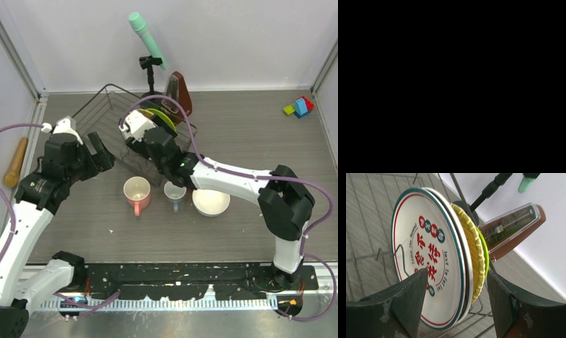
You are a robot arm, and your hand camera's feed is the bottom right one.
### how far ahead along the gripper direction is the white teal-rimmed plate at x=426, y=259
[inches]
roughly 2.2in

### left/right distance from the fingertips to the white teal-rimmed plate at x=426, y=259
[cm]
4.6cm to the left

